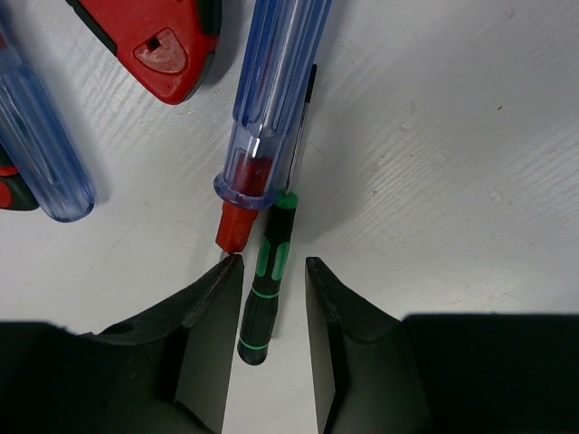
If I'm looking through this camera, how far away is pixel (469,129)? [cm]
12.2 cm.
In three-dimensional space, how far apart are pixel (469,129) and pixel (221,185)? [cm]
8.9 cm.
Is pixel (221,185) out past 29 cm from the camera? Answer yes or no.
No.
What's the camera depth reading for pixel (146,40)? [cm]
9.7 cm.
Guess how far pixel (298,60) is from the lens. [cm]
10.0 cm.
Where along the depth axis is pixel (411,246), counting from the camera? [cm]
15.2 cm.
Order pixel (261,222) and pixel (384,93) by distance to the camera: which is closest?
Pixel (384,93).
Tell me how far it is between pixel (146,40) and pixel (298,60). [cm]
4.3 cm.
